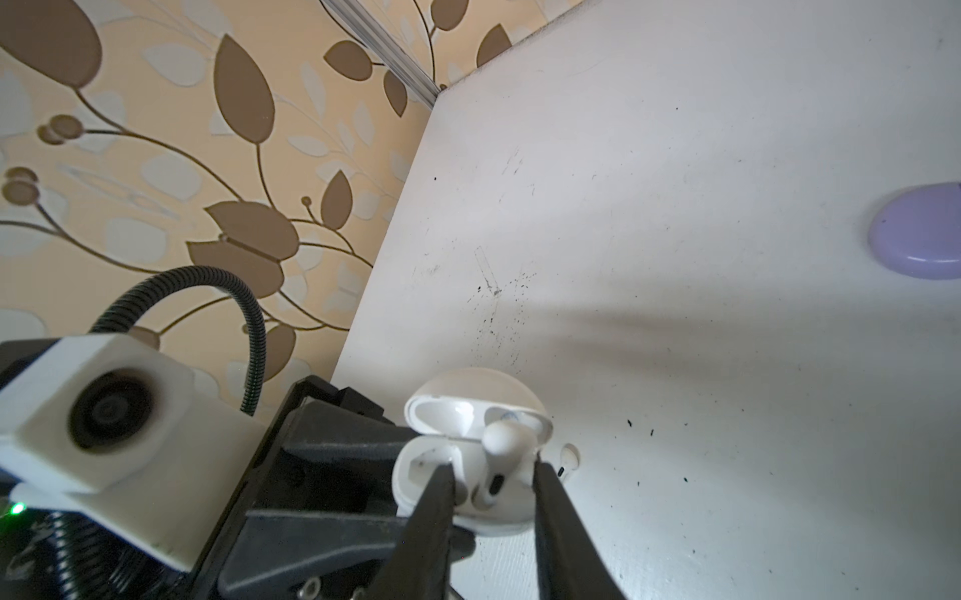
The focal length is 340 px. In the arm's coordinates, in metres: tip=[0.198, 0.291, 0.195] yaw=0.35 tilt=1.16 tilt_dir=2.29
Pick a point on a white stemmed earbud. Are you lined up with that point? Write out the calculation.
White stemmed earbud: pixel (508, 440)
Spot straight below the gripper: (505, 484)
Error right in the image ≈ 0.005 m
Error up in the image ≈ 0.010 m
Image right, in the arm's axes = (cos(yaw), sin(yaw)) = (cos(0.35), sin(0.35)) = (0.939, 0.343)
Image up, in the arm's axes = (-sin(yaw), cos(yaw)) = (-0.343, 0.939)
Move = error right × image right + error up × image up = 0.005 × (0.939, 0.343) + 0.010 × (-0.343, 0.939) = (0.001, 0.011) m
New position = tip + move = (0.198, 0.291) + (0.001, 0.011) = (0.199, 0.302) m
Length of the move = √(0.001² + 0.011²) = 0.011 m
Lined up (within 0.02 m)? 0.011 < 0.02, so yes
